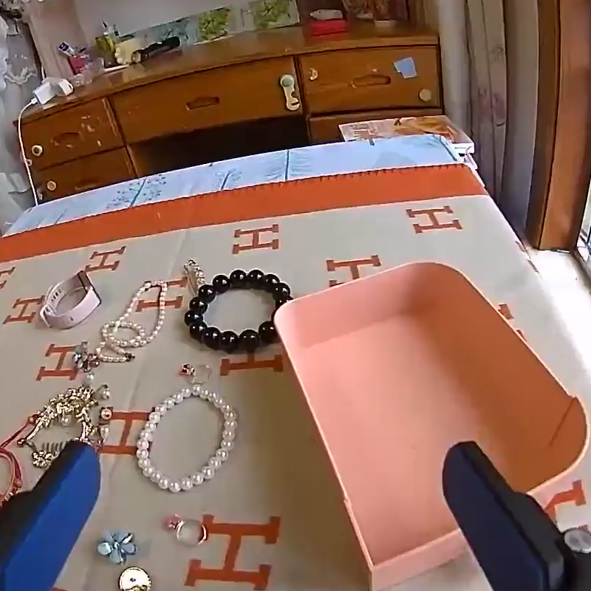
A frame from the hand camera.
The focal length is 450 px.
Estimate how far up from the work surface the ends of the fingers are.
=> 12.3 centimetres
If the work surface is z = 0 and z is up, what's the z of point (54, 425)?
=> 0.0 centimetres
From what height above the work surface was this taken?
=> 23.6 centimetres
